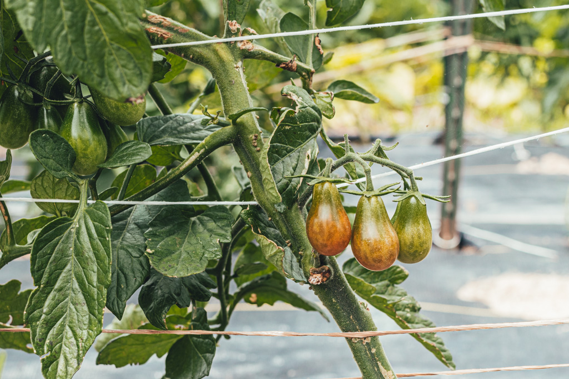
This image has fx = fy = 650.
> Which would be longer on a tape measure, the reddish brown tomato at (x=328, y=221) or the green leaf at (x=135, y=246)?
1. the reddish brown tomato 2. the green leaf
2.
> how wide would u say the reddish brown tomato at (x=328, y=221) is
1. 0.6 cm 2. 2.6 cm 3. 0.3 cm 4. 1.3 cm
2.
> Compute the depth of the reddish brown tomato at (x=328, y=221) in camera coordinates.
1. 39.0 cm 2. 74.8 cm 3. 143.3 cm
1.
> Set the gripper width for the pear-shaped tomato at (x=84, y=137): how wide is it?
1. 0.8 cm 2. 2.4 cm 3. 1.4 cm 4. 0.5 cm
2.
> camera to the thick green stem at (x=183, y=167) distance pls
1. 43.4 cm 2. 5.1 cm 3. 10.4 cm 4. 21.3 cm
1.
